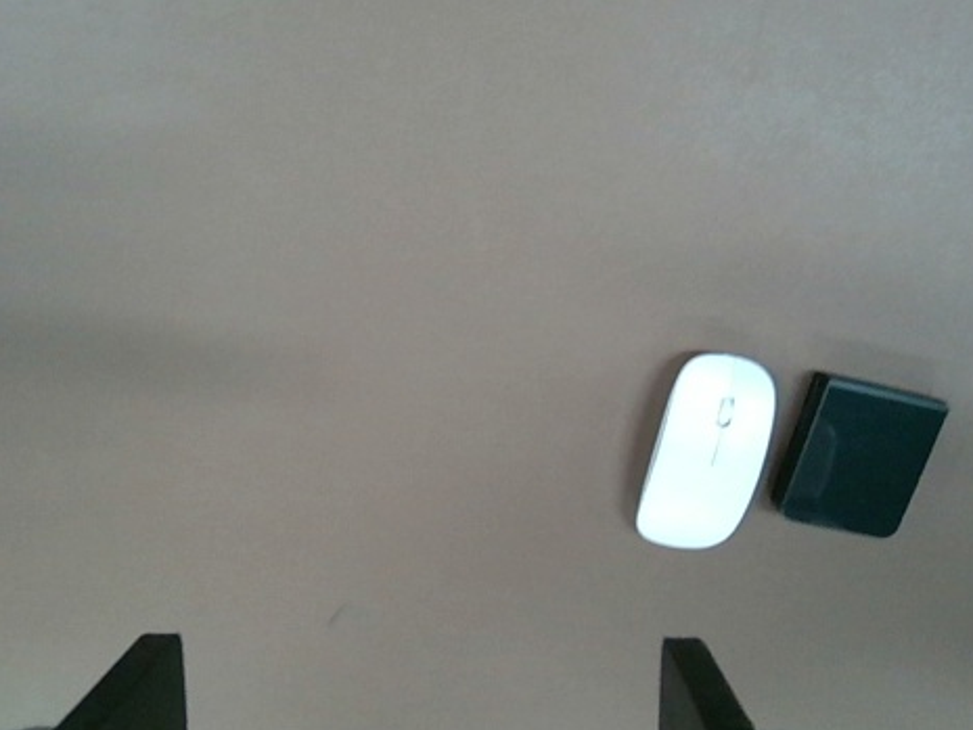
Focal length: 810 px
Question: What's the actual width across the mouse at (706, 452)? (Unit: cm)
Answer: My estimate is 6.0 cm.

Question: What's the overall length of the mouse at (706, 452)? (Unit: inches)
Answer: About 4.4 in.

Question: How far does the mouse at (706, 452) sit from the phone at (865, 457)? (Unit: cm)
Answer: About 9.2 cm.

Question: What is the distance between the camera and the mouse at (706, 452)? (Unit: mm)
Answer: Around 422 mm.

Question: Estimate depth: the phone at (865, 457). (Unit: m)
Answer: Close to 0.437 m.

